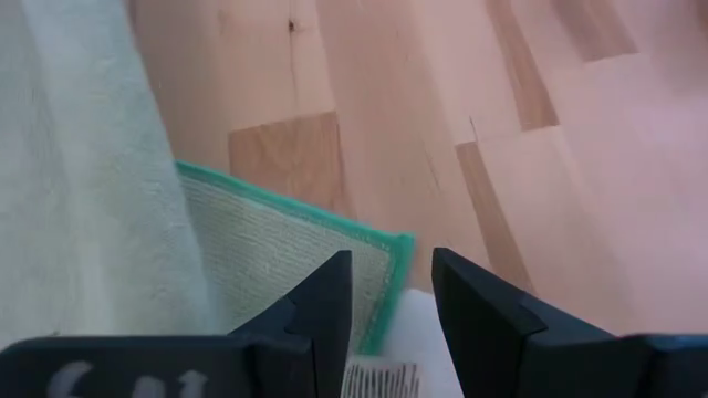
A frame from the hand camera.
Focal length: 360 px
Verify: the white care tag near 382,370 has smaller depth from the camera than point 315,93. Yes.
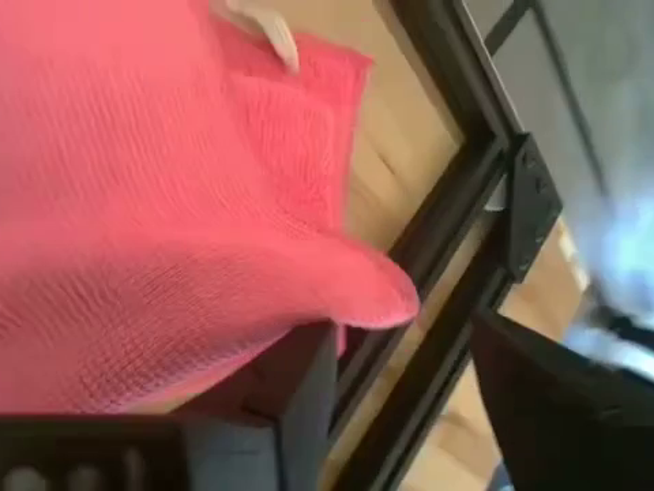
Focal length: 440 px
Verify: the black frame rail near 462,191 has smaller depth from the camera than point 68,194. No.
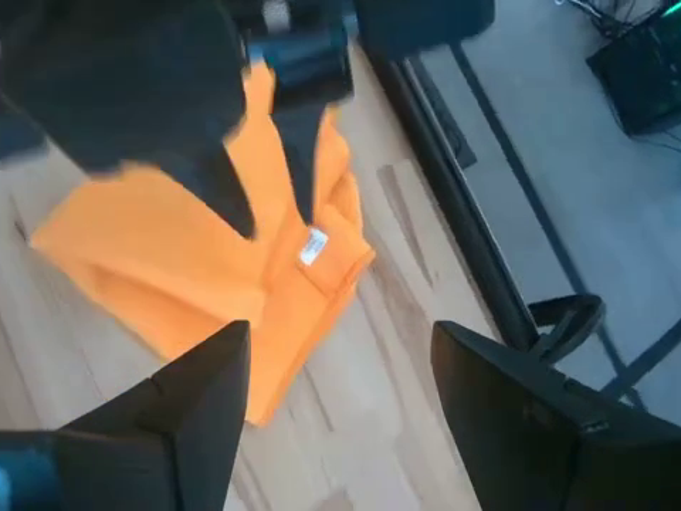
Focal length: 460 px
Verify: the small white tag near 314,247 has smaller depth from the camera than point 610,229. Yes.
